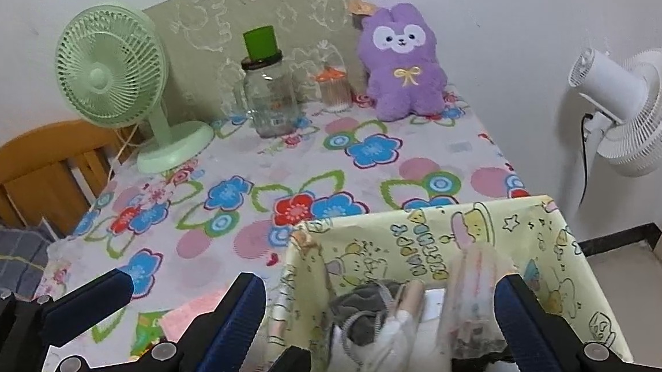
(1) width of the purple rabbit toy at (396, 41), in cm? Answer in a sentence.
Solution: A grasp on the purple rabbit toy at (396, 41) requires a jaw opening of about 11.8 cm.
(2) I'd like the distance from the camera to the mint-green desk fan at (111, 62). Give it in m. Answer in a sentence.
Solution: The depth of the mint-green desk fan at (111, 62) is 0.392 m.
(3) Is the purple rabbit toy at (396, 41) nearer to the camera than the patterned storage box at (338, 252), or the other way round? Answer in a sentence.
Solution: The nearer to the camera, of the patterned storage box at (338, 252) and the purple rabbit toy at (396, 41), is the patterned storage box.
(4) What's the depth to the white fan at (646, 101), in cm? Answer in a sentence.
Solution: In camera coordinates, the white fan at (646, 101) has a depth of 53.5 cm.
